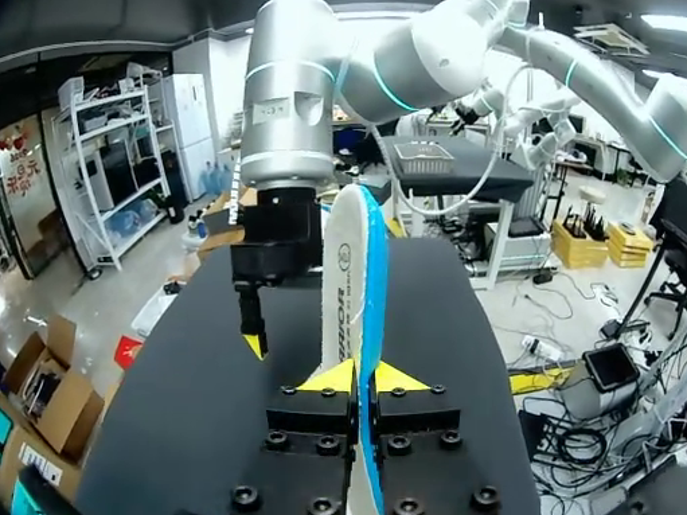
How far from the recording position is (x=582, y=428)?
65.5cm

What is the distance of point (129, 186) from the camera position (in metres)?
2.40

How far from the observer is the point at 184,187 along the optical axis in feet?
11.28

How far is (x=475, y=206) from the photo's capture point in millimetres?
1993

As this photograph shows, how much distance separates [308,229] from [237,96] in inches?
197.88

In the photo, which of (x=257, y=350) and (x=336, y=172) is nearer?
(x=257, y=350)

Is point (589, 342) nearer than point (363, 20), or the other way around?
point (589, 342)

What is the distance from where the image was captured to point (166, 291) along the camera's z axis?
1452mm

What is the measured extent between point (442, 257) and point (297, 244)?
1.613 ft

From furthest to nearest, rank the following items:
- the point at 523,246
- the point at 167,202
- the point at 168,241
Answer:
the point at 167,202 > the point at 168,241 > the point at 523,246

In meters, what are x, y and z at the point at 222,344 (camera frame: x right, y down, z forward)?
(-0.226, 0.160, 0.476)

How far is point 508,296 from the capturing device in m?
1.55

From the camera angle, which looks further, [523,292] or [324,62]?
[523,292]

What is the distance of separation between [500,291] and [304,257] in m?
1.72

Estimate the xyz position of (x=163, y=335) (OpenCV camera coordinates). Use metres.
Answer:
(-0.388, 0.163, 0.503)

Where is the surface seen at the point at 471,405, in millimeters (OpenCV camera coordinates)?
(176, 210, 332)

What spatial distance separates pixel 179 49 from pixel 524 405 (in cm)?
574.1

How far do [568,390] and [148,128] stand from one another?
430.2cm

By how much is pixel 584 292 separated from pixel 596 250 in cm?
44.0

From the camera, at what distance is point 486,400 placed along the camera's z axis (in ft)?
1.09

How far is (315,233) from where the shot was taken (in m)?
0.27

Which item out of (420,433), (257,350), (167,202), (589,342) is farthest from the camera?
(167,202)

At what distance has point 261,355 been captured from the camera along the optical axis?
0.31m
